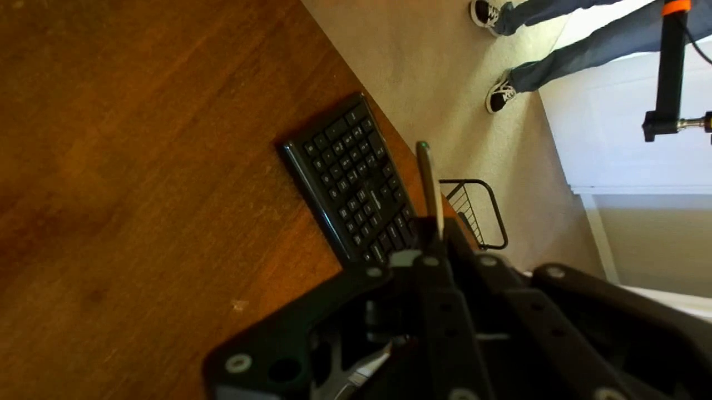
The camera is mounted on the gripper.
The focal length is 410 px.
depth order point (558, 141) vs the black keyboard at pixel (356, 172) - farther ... point (558, 141)
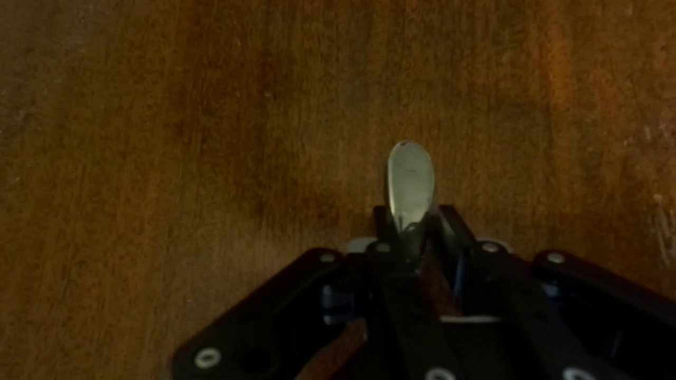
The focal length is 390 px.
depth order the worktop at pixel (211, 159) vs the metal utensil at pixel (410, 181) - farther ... worktop
